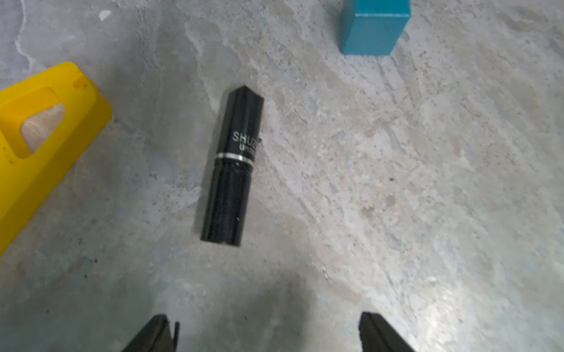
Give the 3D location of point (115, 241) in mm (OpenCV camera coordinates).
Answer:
(-89, 33, 139)

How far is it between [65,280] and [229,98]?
12.3 cm

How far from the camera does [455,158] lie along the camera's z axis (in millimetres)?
153

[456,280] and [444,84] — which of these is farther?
[444,84]

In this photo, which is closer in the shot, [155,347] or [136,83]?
[155,347]

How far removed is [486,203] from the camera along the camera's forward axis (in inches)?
5.79

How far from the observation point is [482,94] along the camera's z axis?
0.162 meters

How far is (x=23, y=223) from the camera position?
0.138 metres

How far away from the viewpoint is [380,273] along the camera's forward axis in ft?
0.452

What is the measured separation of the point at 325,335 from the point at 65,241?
0.468 ft

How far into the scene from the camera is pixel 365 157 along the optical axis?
152mm

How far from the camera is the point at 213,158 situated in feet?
0.496

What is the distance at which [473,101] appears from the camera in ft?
0.528

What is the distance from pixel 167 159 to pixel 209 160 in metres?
0.025

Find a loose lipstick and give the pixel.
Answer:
(231, 167)

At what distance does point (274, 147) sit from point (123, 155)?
8.7cm

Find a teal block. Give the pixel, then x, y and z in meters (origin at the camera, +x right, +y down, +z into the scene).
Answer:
(375, 10), at (0.047, -0.079, 0.141)

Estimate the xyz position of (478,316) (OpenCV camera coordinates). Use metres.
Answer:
(0.092, 0.062, 0.134)

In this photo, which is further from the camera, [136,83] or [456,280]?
[136,83]

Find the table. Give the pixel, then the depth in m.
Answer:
(469, 179), 0.150 m
